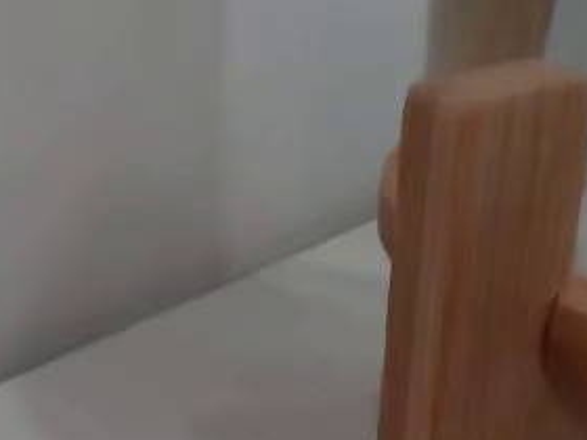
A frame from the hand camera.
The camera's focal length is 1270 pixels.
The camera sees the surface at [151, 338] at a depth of 425 mm.
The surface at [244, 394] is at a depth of 393 mm.
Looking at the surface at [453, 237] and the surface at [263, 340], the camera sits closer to the surface at [453, 237].
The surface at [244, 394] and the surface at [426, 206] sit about 199 mm from each other.
